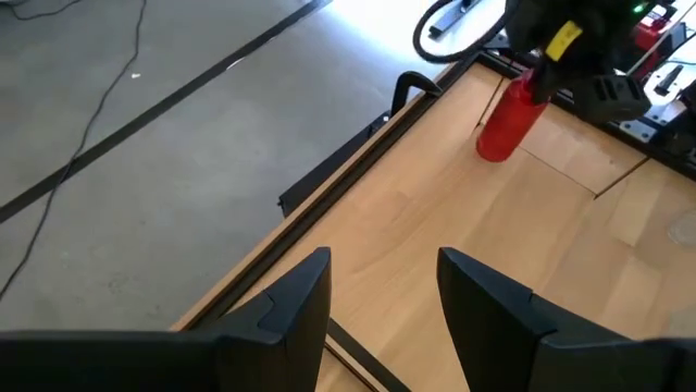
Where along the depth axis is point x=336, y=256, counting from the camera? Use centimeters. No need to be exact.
The distance between the lens and point x=336, y=256 is 48 cm.
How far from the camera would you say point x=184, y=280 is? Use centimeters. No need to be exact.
The z-distance from the camera to point x=184, y=280 is 129 cm.
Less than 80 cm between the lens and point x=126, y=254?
nope
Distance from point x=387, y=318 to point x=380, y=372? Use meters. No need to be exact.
As the crow flies, point x=380, y=372 to point x=387, y=318 is 0.06 m.
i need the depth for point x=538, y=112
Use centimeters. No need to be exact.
Looking through the camera, point x=538, y=112 is about 42 cm away.
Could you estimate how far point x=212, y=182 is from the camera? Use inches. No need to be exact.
Point x=212, y=182 sits 59 in from the camera.
